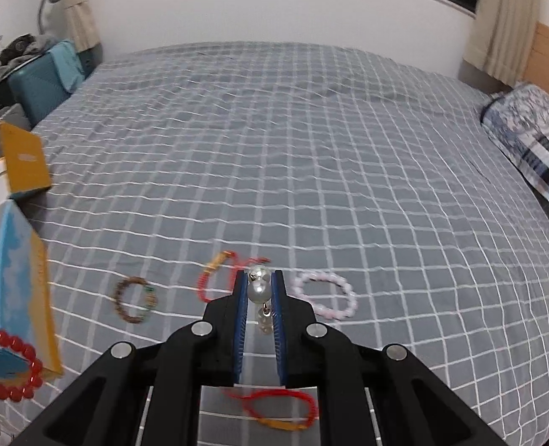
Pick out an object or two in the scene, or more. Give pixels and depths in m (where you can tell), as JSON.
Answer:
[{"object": "pearl earring", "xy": [258, 289], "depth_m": 0.111}, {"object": "red cord bracelet", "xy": [215, 278]}, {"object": "plaid pillow", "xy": [541, 161]}, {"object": "gold bar", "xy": [279, 408], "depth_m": 0.216}, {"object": "grey checked bedspread", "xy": [297, 151], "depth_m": 0.508}, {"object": "pink bead bracelet", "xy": [324, 295]}]

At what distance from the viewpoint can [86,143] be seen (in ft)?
1.70

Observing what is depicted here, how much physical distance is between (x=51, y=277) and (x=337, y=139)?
61.5cm

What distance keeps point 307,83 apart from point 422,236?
0.60m

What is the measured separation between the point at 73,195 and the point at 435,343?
0.64 m

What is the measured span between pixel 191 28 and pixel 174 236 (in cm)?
99.0

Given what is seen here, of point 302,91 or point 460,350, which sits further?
point 302,91

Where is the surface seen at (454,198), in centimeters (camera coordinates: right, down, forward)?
(36.9, -4.7, 43.6)

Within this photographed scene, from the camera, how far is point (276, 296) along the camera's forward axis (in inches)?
3.97

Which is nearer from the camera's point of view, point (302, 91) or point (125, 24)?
point (302, 91)

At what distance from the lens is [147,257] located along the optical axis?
0.32 metres

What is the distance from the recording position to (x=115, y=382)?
49mm

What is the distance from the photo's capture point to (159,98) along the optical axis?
67.1 cm

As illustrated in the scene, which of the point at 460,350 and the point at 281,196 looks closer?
the point at 460,350

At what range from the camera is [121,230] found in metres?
0.34

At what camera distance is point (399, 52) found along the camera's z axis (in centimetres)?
85.6

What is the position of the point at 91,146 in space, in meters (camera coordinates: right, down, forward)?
(-0.455, -0.190, 0.510)

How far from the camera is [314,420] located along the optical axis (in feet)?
0.68
